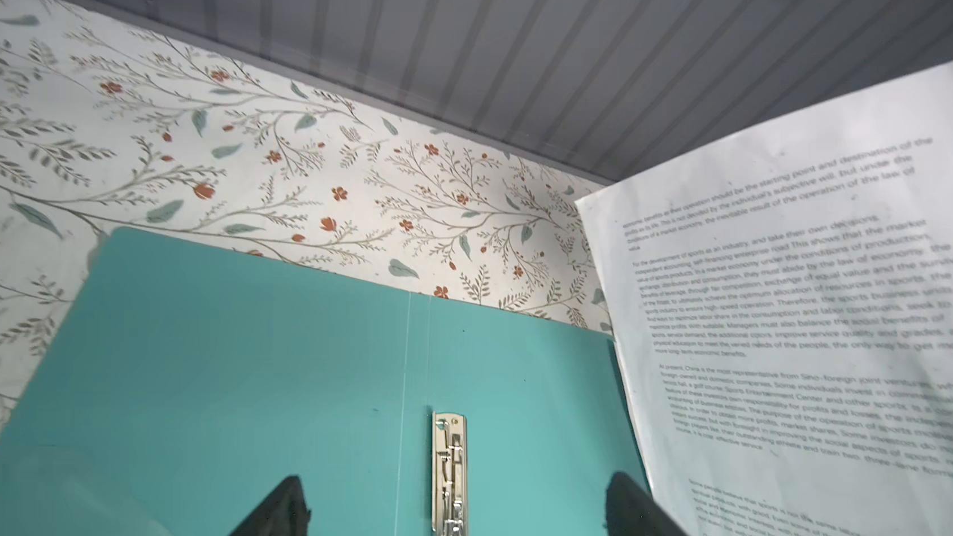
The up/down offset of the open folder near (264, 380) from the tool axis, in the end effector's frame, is 102 mm down.
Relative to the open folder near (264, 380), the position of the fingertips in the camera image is lower.
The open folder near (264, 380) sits 236 mm from the gripper's fingertips.
